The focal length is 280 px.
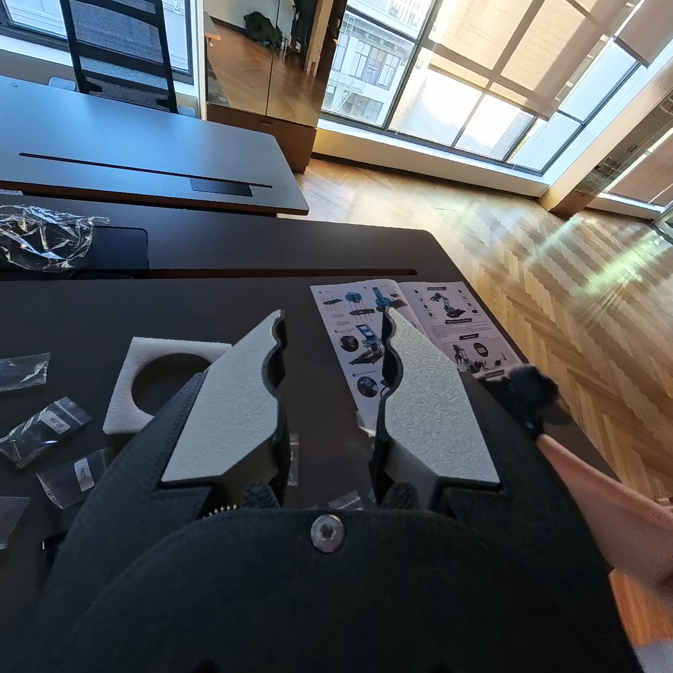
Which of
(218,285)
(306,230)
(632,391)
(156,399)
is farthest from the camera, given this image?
(632,391)

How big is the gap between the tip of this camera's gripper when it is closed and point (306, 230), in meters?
0.525

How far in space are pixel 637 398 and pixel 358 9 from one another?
4379mm

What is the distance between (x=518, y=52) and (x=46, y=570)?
526.6 cm

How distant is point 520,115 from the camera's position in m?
4.023

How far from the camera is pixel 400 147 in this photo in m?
3.505

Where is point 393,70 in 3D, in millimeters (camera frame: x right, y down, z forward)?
(620, -2900, 3076)

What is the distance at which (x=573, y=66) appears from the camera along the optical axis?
143.23 inches

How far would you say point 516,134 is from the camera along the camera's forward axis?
14.022 ft

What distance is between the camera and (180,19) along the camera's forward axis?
2.283 metres

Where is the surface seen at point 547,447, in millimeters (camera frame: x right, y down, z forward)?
(245, 128, 327)

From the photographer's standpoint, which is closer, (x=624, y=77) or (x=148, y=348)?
(x=148, y=348)

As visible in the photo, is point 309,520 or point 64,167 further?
point 64,167

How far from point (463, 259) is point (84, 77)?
10.438 feet

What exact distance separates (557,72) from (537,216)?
1914mm

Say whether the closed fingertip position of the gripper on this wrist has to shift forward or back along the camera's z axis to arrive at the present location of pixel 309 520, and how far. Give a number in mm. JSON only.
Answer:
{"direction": "back", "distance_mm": 101}

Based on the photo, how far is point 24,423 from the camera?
0.280 m

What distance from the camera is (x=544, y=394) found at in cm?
23.8

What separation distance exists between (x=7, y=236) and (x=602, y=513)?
802 millimetres

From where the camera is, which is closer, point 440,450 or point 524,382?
point 440,450

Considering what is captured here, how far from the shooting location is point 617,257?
4965 millimetres

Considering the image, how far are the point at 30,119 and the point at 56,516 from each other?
164.8 centimetres

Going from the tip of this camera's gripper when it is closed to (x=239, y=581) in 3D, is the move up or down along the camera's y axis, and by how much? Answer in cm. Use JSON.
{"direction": "down", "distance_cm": 5.3}

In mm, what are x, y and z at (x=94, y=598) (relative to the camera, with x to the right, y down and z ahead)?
(-39, 43, 46)

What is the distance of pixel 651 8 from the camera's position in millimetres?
3296

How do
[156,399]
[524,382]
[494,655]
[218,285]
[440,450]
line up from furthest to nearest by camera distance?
[218,285] > [156,399] > [524,382] > [440,450] > [494,655]

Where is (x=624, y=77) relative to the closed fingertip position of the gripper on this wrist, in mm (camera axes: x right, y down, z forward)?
(4183, -3751, 3949)
